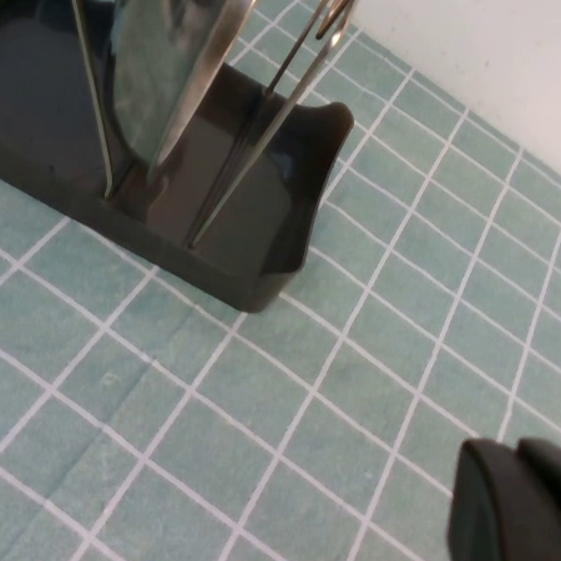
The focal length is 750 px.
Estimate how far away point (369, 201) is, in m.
0.46
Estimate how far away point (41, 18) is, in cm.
42.9
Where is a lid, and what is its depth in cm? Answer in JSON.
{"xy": [170, 51], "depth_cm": 25.7}
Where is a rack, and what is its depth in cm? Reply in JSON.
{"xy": [1, 95], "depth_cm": 38.9}
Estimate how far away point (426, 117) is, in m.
0.52
